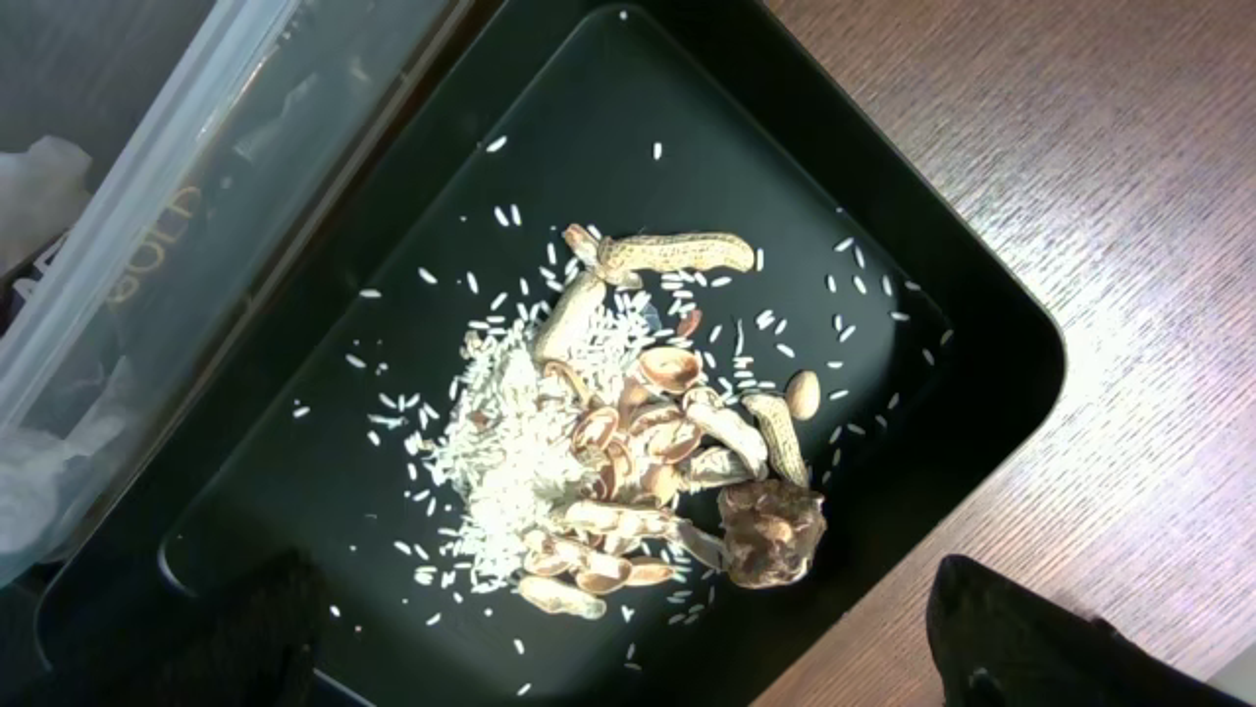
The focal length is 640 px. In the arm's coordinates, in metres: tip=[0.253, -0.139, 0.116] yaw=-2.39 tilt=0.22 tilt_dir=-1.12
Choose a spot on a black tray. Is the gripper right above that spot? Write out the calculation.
Black tray: pixel (591, 79)
Spot straight below the gripper: (600, 379)
Error right in the image ~ -0.002 m
Error up in the image ~ 0.095 m
Image right, in the arm's axes = (cos(yaw), sin(yaw)) = (cos(-2.39), sin(-2.39)) = (-0.731, -0.683)
Image up, in the arm's axes = (-sin(yaw), cos(yaw)) = (0.683, -0.731)
Move = error right * image right + error up * image up = -0.002 * (-0.731, -0.683) + 0.095 * (0.683, -0.731) = (0.066, -0.068) m
Goal = tip + move = (0.253, -0.139) + (0.066, -0.068) = (0.319, -0.207) m
Length of the move = sqrt(0.066**2 + (-0.068)**2) = 0.095 m
Lined up (within 0.02 m)? 0.095 >= 0.02, so no
